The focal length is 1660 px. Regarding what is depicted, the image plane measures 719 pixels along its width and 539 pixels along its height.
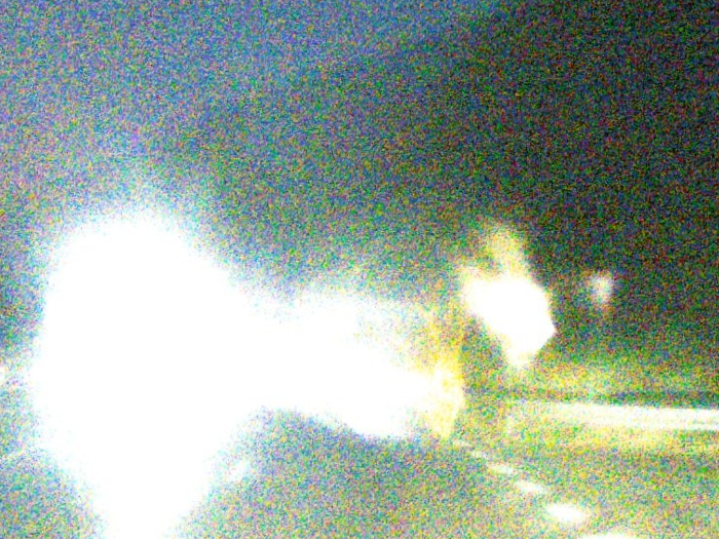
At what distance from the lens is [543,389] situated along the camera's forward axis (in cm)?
3653

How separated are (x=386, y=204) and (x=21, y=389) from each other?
10.2 m

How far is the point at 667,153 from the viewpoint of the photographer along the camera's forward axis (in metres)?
35.4

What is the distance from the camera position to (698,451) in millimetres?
24938

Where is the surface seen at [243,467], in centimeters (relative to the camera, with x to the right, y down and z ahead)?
(-153, 251, 2201)

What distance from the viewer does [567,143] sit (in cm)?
3654

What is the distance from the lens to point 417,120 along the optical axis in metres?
36.7

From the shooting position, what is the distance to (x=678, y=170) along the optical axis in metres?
35.1

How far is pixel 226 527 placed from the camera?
14.4 meters

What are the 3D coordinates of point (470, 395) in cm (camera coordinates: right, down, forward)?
(248, 268, 3665)

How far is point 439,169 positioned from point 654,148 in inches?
188

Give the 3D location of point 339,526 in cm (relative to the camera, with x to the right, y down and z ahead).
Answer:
(-18, 217, 1468)

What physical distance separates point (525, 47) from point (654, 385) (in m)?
7.76

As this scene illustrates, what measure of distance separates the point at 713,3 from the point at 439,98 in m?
6.59

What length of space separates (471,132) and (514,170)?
1.22 metres

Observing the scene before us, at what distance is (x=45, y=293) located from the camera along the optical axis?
4119 centimetres

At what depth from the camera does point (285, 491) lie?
1805 centimetres

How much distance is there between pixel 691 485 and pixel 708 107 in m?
16.0
